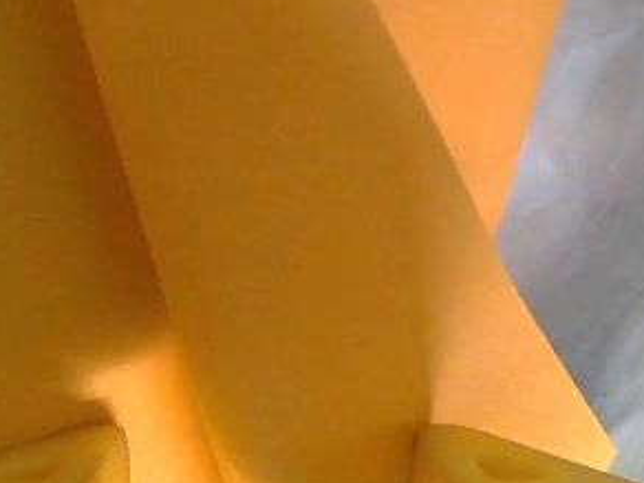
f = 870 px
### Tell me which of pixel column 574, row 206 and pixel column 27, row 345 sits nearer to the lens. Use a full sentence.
Between pixel column 27, row 345 and pixel column 574, row 206, the nearer to the camera turns out to be pixel column 27, row 345.

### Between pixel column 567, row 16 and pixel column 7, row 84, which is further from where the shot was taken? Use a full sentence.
When pixel column 7, row 84 and pixel column 567, row 16 are compared by camera distance, the farther is pixel column 567, row 16.

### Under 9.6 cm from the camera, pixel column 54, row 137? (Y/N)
Y.

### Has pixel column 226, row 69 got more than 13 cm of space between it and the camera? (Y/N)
N.

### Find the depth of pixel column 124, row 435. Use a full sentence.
Pixel column 124, row 435 lies at roughly 9.4 cm from the camera.

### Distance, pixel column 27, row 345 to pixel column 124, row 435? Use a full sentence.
The distance separating pixel column 27, row 345 and pixel column 124, row 435 is roughly 1.9 cm.

